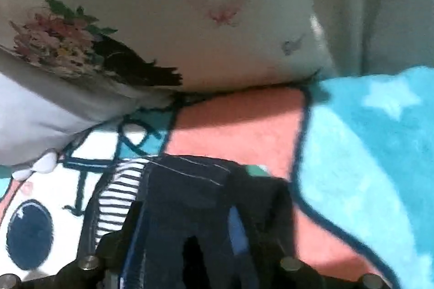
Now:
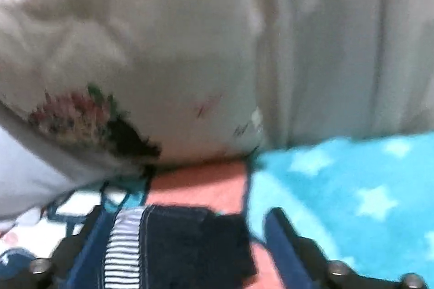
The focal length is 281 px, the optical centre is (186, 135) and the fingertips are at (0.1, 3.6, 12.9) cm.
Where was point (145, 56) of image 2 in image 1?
out of view
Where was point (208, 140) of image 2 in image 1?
[244, 58]
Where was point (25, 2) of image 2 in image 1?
out of view
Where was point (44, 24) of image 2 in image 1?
out of view
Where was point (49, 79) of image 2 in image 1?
[6, 6]
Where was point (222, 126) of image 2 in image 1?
[262, 40]
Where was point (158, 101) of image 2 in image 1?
[149, 6]
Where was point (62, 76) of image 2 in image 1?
out of view
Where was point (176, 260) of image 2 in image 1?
[177, 241]
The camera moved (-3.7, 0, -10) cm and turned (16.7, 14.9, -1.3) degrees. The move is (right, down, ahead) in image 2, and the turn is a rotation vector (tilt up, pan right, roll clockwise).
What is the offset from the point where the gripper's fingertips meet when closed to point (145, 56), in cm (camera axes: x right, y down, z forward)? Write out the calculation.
Same point in image 1: out of view, so can't triangulate
Depth ≈ 22.4 cm
Right of the camera ≈ -3.4 cm
Down from the camera ≈ -6.6 cm
From the fingertips = (right, down, depth) - fingertips = (-3.4, -6.6, 22.4) - (0.1, 3.6, 12.9) = (-3.5, -10.2, 9.5) cm
Is that point where the fingertips would close? no
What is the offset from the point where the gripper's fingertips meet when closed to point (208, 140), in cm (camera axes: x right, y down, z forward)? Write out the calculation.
Same point in image 1: (244, 58)
Lens distortion: small
With the camera's turn undone = (244, 58) rotated by (-16.7, -14.9, 1.3) degrees = (170, 143)
Parallax in x = 170 - 208 = -38 px
Pixels from centre = 170 - 186 = -16 px
Depth = (focal length * move right - pixels from centre * move ahead) / parallax = (281 * (-3.7) - (-16) * (-10)) / (-38) = (-1039.7 - 160) / (-38) = -1199.7 / (-38) = 31.6 cm
Right of the camera = (x - centre x) * depth / focal length = (208 - 186) * 31.6 / 281 = 2.5 cm
Down from the camera = (y - centre y) * depth / focal length = (140 - 135) * 31.6 / 281 = 0.6 cm
From the fingertips = (right, down, depth) - fingertips = (2.5, 0.6, 31.6) - (0.1, 3.6, 12.9) = (2.4, -3.0, 18.7) cm
Is that point where the fingertips would close? no
